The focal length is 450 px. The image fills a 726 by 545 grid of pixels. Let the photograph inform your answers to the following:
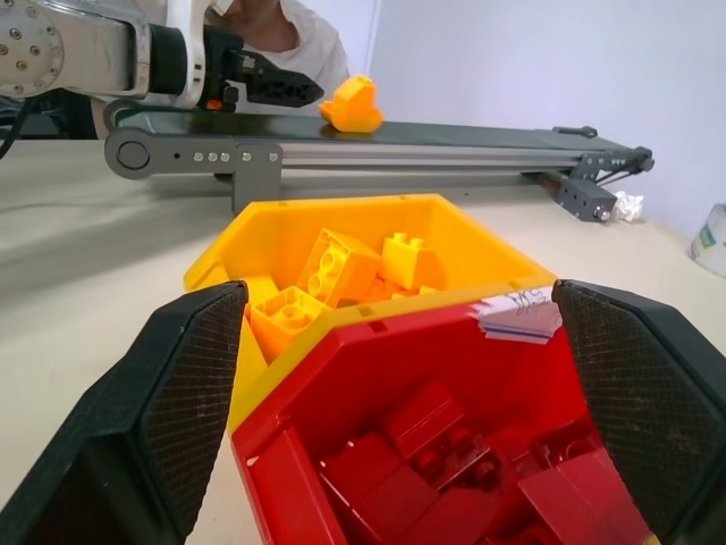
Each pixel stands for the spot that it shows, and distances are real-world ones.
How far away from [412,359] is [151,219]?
0.31 m

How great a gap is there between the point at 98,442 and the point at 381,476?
5.09 inches

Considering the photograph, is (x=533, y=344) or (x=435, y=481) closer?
(x=435, y=481)

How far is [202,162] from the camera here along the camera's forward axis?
0.37 meters

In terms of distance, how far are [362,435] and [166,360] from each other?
135mm

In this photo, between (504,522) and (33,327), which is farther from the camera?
(33,327)

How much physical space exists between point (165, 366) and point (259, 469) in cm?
10.3

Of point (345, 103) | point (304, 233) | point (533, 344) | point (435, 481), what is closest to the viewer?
point (435, 481)

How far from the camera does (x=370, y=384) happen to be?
0.18 metres

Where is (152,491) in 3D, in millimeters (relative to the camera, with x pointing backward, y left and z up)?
(-61, 28, -30)

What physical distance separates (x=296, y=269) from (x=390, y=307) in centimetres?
10.7

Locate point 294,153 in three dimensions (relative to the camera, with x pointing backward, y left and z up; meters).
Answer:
(-0.412, 0.058, 0.109)

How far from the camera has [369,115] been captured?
46.3 centimetres

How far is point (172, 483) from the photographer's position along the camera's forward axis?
0.06m

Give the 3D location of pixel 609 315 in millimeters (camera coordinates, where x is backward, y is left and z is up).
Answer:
(-83, -47, -8)

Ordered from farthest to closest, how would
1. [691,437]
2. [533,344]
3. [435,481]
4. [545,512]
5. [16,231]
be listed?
[16,231] > [533,344] > [435,481] > [545,512] > [691,437]

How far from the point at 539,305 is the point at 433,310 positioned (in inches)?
2.12

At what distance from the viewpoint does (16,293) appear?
0.28 metres

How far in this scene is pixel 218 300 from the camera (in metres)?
0.09

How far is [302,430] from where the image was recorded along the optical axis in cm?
16.7

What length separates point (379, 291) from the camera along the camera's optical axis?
0.28 meters

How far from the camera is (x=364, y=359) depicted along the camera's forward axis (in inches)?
6.63

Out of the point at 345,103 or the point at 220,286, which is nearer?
the point at 220,286
